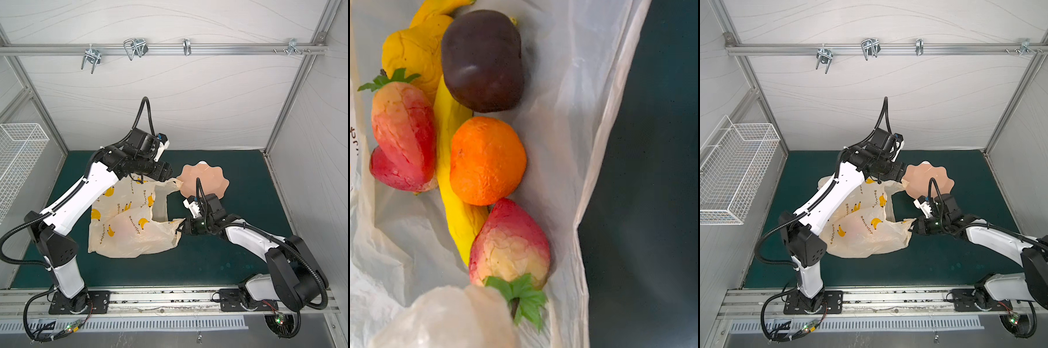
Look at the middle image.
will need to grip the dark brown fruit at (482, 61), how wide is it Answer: roughly 2.1 inches
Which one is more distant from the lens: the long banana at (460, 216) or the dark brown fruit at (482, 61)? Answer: The long banana, it's more distant.
